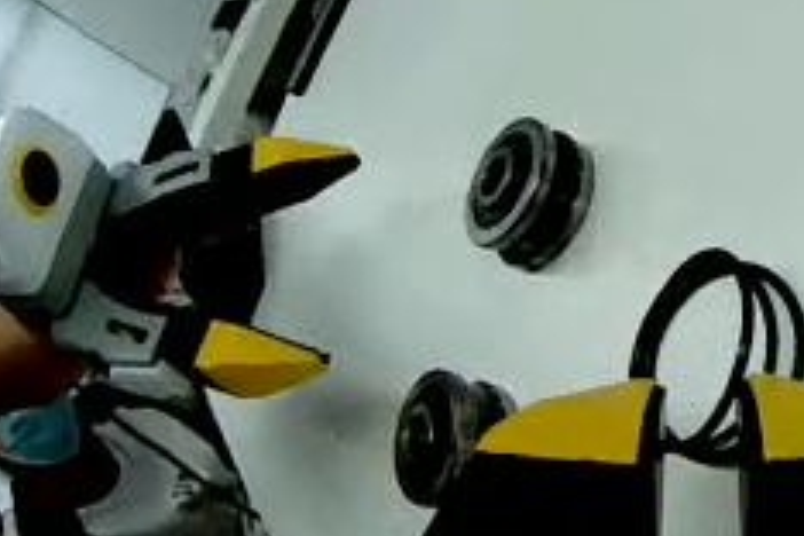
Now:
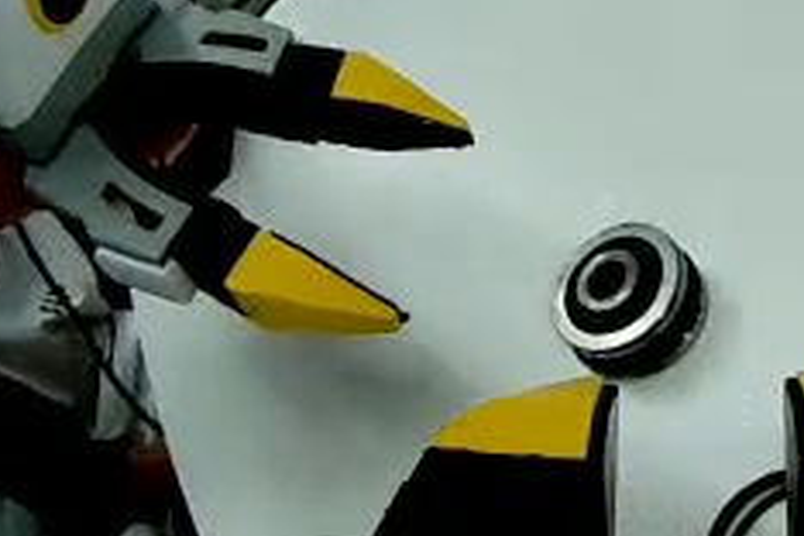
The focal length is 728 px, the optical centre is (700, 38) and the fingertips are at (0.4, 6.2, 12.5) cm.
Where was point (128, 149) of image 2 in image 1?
[130, 293]
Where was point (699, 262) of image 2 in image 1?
[575, 137]
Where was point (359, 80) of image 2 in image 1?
[267, 155]
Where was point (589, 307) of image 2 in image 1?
[486, 205]
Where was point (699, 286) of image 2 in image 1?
[576, 156]
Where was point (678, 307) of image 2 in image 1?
[552, 174]
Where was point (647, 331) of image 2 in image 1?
[530, 202]
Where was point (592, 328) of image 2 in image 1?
[493, 221]
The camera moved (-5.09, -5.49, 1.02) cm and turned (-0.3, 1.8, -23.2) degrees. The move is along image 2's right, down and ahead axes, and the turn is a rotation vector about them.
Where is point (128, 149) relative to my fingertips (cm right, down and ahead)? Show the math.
Match in image 1: (130, 293)
Lens distortion: too large to triangulate
Depth ≈ 18.7 cm
Right of the camera ≈ -19.2 cm
Down from the camera ≈ 3.7 cm
From the fingertips = (right, down, depth) - fingertips = (-19.2, 3.7, 18.7) - (0.4, 6.2, 12.5) = (-19.6, -2.5, 6.2) cm
Is that point where the fingertips would close? no
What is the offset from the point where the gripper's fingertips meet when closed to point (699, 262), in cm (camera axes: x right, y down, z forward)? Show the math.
Match in image 1: (575, 137)
Lens distortion: small
With the camera's turn undone = (575, 137) rotated by (0.3, -1.8, 23.2) degrees = (524, 72)
Disparity in y = 72 - 262 = -190 px
Pixels from centre = 72 - 38 = 34 px
Depth = (focal length * move down - pixels from centre * move ahead) / disparity = (728 * (-5.49) - 34 * 1.02) / (-190) = (-3996.72 - 34.68) / (-190) = -4031.4 / (-190) = 21.2 cm
Right of the camera ≈ 0.0 cm
Down from the camera ≈ 6.7 cm
From the fingertips = (right, down, depth) - fingertips = (0.0, 6.7, 21.2) - (0.4, 6.2, 12.5) = (-0.4, 0.5, 8.7) cm
Is that point where the fingertips would close? no
